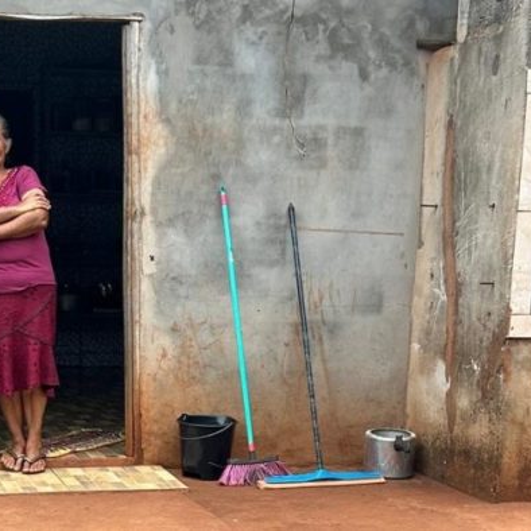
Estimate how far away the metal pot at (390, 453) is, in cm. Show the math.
Opposite edges: (364, 452), (415, 452)
Physical span ≈ 29.0 cm
Apparent span = 415 - 364 = 51 px
Focal length ≈ 940 px
Distance from the camera = focal length · physical span / apparent span = 940 · 29.0 / 51 = 534.5 cm
